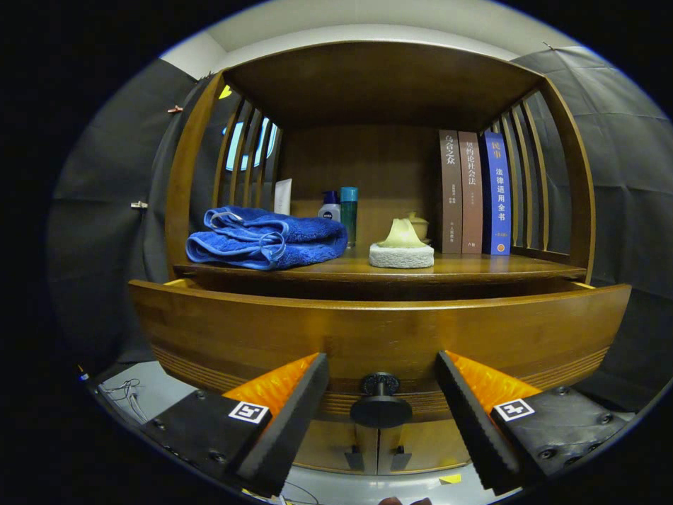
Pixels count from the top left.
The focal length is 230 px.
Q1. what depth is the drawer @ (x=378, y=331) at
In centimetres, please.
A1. 13.3

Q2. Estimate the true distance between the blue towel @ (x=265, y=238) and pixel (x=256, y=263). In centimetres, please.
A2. 3.6

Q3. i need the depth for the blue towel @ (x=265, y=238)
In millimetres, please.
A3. 249

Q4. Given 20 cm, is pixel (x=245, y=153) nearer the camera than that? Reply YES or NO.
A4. NO

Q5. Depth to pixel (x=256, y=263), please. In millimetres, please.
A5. 229

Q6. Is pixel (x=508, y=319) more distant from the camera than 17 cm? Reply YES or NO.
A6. NO

